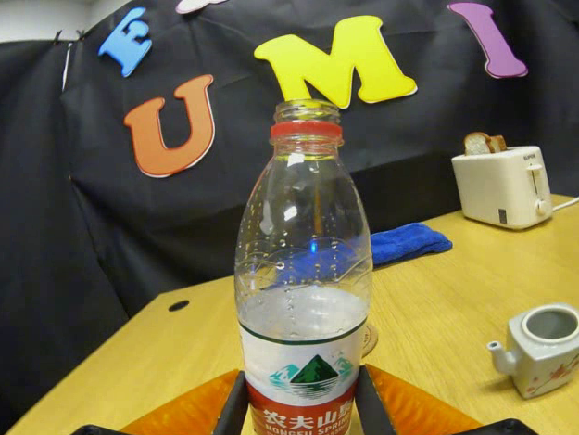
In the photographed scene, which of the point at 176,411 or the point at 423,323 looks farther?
the point at 423,323

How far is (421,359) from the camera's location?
0.224 metres

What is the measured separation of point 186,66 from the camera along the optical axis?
71.2 cm

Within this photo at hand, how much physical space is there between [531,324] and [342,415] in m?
0.155

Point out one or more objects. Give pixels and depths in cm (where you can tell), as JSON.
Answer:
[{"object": "wooden counter", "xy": [455, 282], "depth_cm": 34.7}, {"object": "uncapped water bottle", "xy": [303, 282]}, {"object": "small white teapot", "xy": [547, 345], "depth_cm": 11.5}]

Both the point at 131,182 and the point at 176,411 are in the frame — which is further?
the point at 131,182

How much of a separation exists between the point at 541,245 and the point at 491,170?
17.4cm

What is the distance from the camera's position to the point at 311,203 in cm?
10.5

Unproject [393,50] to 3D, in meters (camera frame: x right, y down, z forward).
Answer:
(0.238, -0.469, 0.580)

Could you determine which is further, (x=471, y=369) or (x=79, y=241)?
(x=79, y=241)

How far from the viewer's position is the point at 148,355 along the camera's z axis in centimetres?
37.4

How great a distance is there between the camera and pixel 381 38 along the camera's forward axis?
0.578 metres

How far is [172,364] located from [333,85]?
685 mm

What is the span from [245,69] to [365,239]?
726mm

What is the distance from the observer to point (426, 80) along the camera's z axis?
1.907 feet

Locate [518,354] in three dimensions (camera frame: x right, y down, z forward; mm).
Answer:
(150, 97, 130)

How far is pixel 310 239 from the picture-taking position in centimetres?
10.3

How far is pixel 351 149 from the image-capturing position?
62.7cm
